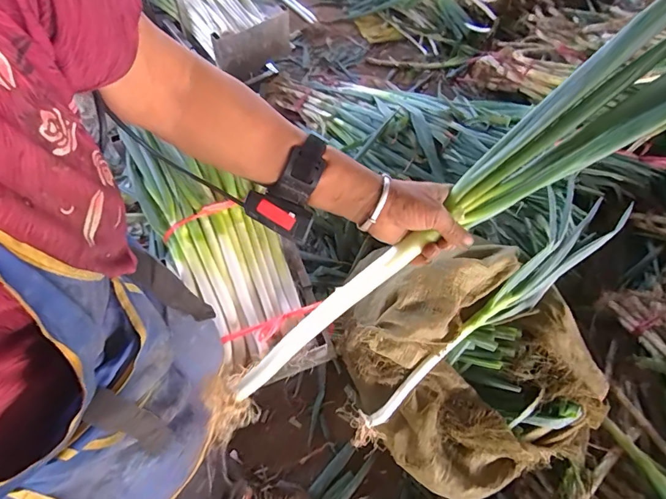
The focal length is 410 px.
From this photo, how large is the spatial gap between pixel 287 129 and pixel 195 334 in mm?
407

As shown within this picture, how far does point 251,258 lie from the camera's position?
0.96 meters

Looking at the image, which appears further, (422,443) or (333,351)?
(333,351)

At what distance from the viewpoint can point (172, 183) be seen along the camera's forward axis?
940 mm

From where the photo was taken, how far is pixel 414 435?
89.5 cm

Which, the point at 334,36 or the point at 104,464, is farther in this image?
the point at 334,36

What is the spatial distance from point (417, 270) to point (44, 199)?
2.483 feet

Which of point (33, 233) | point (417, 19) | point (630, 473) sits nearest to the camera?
point (33, 233)

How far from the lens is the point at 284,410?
1.14 m

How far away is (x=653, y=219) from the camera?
56.18 inches

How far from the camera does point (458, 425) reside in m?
0.90

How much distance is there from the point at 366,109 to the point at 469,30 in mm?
790

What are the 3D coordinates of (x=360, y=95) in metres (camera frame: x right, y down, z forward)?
(0.094, -0.529, 1.419)

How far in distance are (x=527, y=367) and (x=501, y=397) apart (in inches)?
3.65

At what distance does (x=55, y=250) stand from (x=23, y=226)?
1.06 inches

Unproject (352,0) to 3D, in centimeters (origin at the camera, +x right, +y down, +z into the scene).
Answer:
(8.7, -112.5, 186.9)

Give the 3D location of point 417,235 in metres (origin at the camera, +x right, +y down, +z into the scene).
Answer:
(0.096, -0.016, 0.469)

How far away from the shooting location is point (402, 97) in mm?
1343

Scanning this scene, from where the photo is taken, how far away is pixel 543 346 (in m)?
0.93

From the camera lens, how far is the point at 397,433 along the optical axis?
89.5 cm

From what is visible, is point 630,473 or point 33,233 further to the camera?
point 630,473

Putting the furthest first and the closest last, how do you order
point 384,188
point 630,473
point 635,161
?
point 635,161
point 630,473
point 384,188

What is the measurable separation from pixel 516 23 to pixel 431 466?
5.844 feet
